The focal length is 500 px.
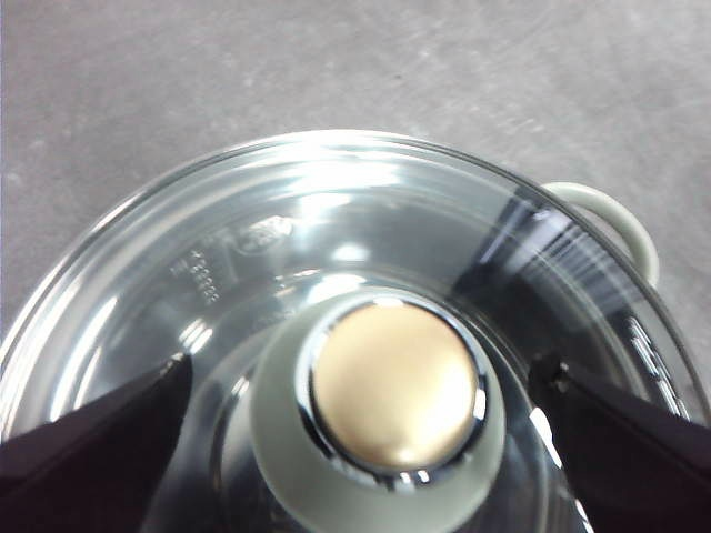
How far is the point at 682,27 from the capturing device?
0.508m

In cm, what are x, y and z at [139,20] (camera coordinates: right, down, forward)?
(-19.1, -21.0, 43.1)

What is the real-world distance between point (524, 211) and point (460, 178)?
0.107 ft

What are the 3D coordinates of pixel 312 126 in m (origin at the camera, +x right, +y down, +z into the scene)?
(-0.040, -0.111, 0.398)

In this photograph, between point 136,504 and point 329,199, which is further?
point 329,199

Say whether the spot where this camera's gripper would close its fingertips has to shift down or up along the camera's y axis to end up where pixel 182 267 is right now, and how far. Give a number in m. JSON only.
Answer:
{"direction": "up", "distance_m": 0.027}

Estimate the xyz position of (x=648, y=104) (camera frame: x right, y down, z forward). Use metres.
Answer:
(0.252, -0.144, 0.449)

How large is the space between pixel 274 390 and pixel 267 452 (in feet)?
0.051

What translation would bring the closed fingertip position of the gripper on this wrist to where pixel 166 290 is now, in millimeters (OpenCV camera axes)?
(-78, -18, 67)

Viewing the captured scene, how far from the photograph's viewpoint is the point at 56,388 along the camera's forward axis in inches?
6.53

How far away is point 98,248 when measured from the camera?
0.619 feet

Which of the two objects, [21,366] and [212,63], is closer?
[21,366]

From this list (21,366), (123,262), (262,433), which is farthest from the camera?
(123,262)

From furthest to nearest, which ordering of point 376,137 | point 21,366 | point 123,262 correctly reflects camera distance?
point 376,137 → point 123,262 → point 21,366

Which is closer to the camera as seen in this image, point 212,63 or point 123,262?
point 123,262

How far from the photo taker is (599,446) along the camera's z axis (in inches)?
4.06

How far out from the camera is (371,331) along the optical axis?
0.406ft

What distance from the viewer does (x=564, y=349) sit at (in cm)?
22.5

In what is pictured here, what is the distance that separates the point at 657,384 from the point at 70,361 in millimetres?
217

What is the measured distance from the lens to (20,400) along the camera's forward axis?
16.3cm

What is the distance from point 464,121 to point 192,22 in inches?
9.74

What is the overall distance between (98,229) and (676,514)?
19.5 centimetres

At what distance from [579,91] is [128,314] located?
41.7 cm

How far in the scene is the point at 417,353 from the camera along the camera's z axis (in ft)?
0.403

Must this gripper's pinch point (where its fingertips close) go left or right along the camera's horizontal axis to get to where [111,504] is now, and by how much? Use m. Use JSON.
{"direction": "left", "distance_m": 0.048}

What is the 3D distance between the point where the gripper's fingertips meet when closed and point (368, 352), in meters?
0.013

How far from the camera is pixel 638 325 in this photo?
0.209 meters
